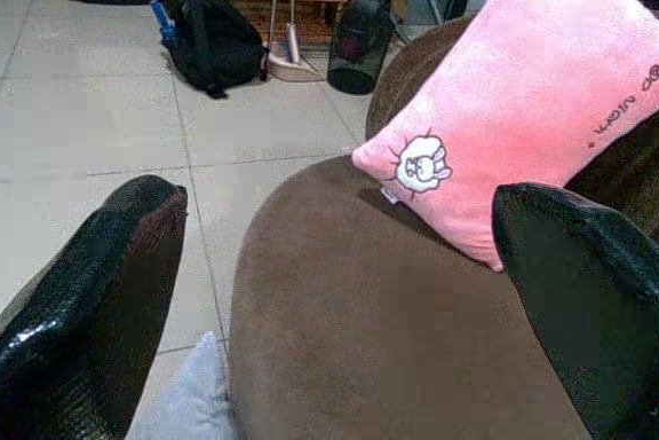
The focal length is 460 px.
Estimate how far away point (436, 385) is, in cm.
46.5
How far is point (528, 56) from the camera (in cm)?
54.0
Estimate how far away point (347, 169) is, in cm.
75.7
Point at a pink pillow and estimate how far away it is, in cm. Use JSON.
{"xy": [562, 64], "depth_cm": 52.6}
